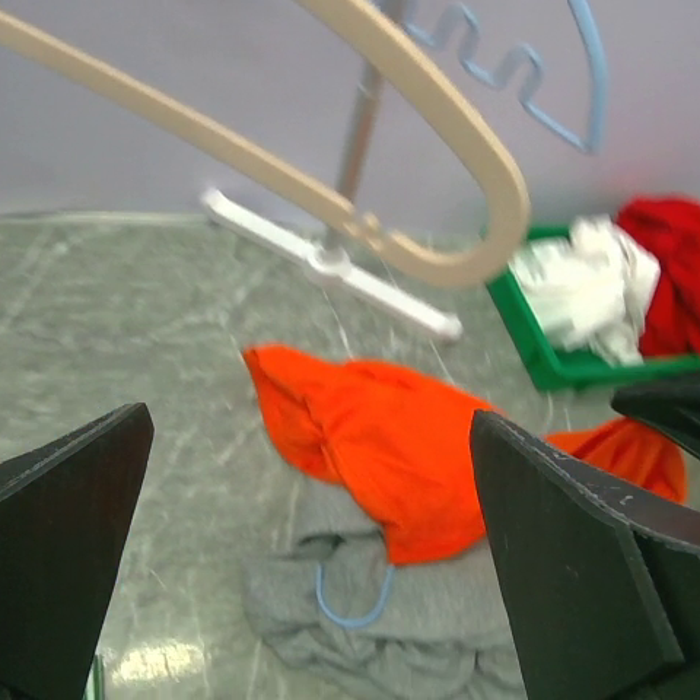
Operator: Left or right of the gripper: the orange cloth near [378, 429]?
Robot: Right.
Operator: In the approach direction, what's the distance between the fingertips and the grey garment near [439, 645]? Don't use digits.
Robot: Twenty-three millimetres.
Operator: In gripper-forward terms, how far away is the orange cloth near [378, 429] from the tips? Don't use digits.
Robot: One hundred ninety-seven millimetres.
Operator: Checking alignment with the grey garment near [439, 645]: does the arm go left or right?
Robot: Right.
